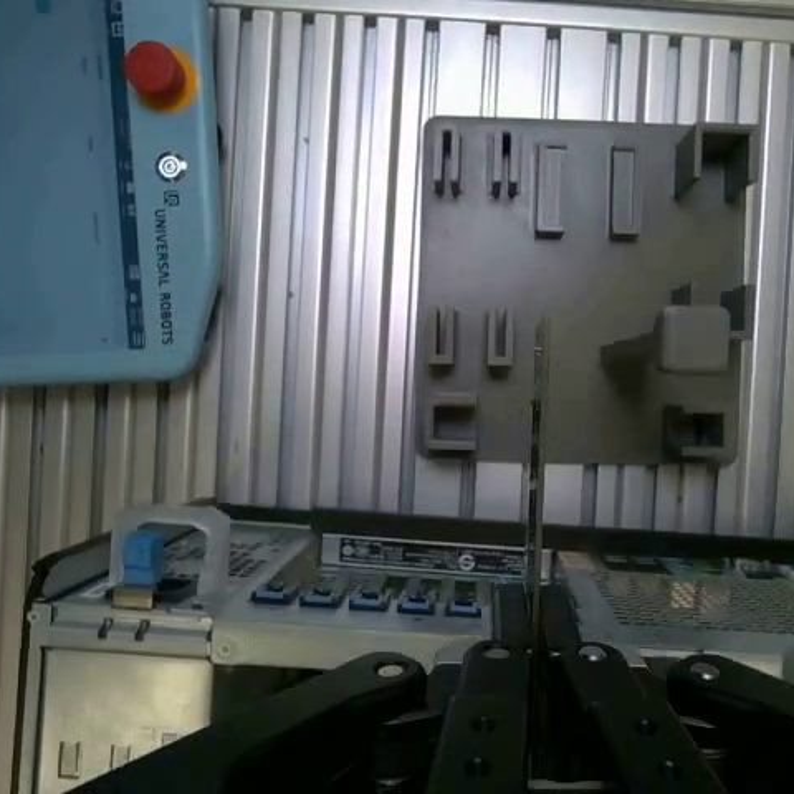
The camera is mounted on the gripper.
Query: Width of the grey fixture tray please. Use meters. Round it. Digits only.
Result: 0.20
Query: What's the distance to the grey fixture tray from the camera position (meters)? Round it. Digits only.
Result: 0.41
